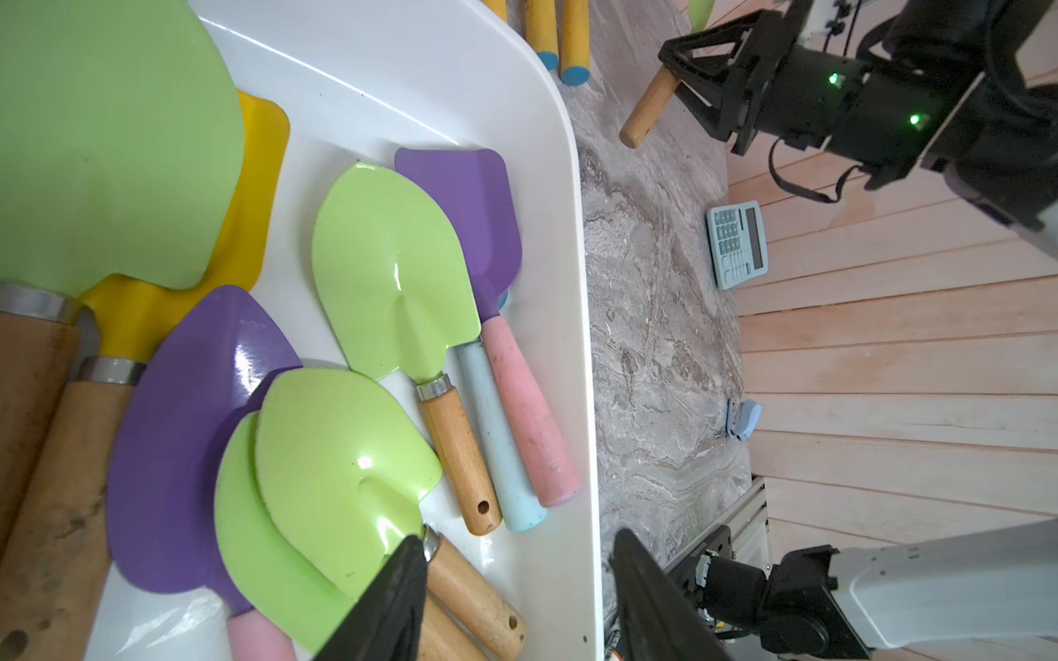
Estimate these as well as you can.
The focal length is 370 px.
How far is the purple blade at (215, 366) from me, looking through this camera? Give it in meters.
0.134 meters

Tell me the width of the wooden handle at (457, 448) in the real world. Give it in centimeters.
2.2 centimeters

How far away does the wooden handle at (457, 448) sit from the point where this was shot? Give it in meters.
0.199 meters

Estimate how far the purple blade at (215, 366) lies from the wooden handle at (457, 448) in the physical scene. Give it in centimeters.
11.1 centimeters

